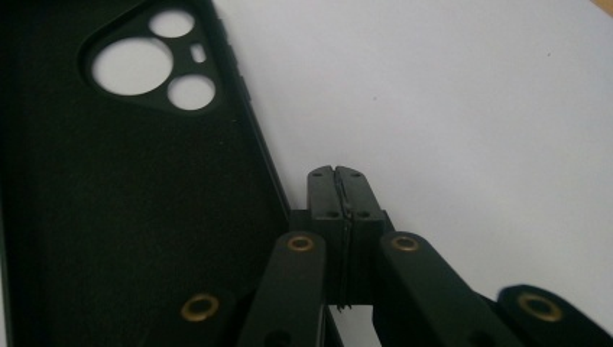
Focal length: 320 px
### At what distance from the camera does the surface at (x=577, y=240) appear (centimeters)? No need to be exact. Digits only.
12

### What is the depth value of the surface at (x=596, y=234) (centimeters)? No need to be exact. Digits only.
13

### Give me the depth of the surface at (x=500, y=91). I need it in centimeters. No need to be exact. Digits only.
15

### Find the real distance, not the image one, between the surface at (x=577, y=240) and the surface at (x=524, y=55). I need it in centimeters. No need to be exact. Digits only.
10

